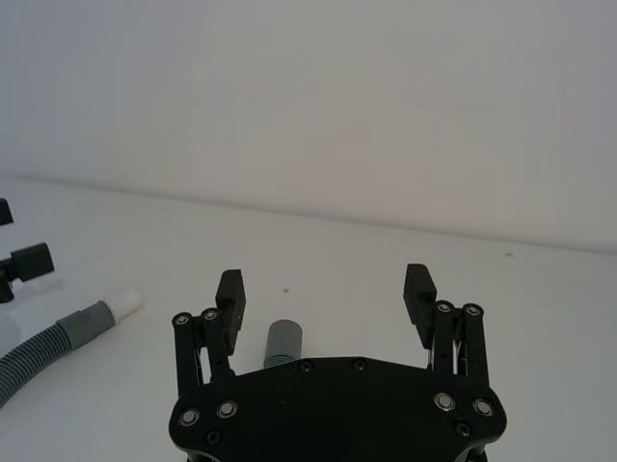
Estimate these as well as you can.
- am i right that the spot at 88,322 is further from camera than the point at 386,119
- no
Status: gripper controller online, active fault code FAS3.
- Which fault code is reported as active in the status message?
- Fault code FAS3.
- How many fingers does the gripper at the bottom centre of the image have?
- The gripper has two fingers.
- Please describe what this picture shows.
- The picture shows a black two-fingered gripper over a pale surface, with a grey ribbed hose with a white tip on the left, a grey cylindrical end piece between the fingers, and part of another black object at the left edge.
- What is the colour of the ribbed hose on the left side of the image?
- The ribbed hose is grey.
